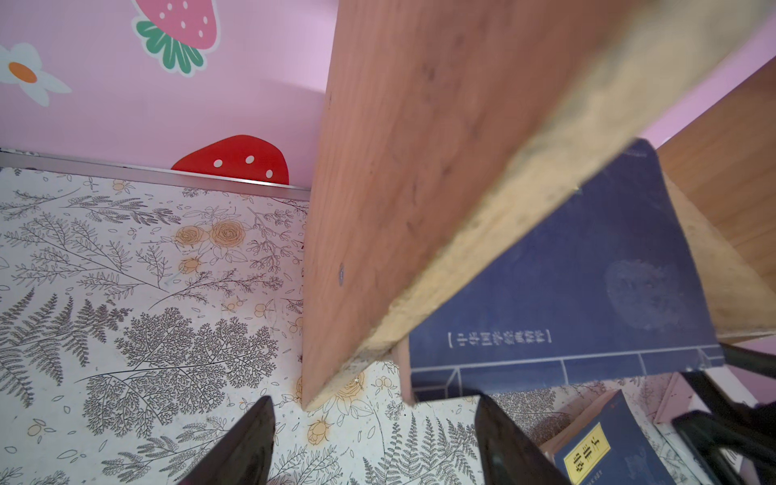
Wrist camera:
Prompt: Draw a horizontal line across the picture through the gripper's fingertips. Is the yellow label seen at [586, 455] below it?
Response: Yes.

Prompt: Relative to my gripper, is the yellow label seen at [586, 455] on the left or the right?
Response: Right.

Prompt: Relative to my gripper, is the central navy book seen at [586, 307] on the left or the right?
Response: Right.

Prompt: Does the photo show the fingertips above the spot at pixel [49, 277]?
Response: No.

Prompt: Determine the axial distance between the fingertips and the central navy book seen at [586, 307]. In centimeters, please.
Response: About 3.6cm.

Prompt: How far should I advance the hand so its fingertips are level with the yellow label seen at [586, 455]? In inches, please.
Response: About 5.0in.

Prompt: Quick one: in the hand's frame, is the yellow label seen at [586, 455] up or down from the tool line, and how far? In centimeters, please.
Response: Down: 26.5cm.

